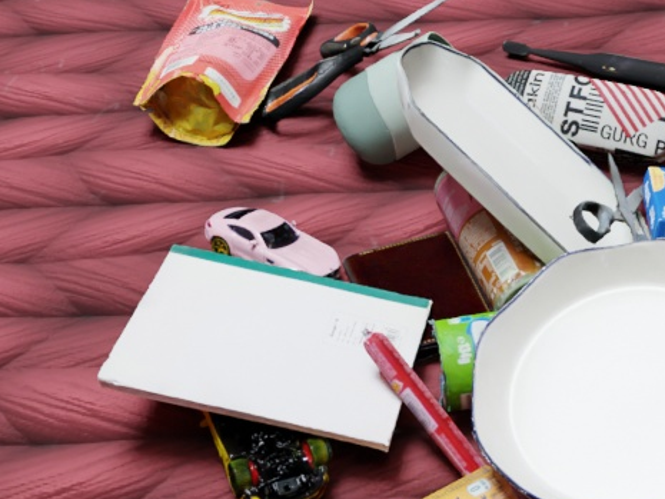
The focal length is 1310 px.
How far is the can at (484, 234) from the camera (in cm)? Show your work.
Edge pixels: (435, 182), (531, 277)
Real size ≈ 10.9 cm
Size in the image = √((531 − 435)² + (277 − 182)²) = 135 px
Depth = focal length × real size / size in the image = 1310 × 10.9 / 135 = 105.8 cm
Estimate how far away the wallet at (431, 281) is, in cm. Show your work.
Edge pixels: (348, 255), (432, 360)
Real size ≈ 10.7 cm
Size in the image = √((432 − 348)² + (360 − 255)²) = 134 px
Depth = focal length × real size / size in the image = 1310 × 10.7 / 134 = 104.6 cm
